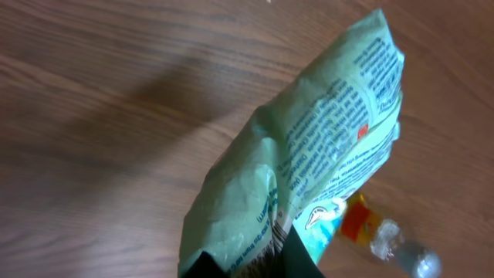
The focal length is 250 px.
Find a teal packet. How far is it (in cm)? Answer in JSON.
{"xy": [309, 147], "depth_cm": 7.4}
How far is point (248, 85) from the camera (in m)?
0.296
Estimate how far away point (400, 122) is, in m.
0.398
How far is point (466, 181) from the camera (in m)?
0.500
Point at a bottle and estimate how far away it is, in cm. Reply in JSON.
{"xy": [371, 230], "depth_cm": 26.7}
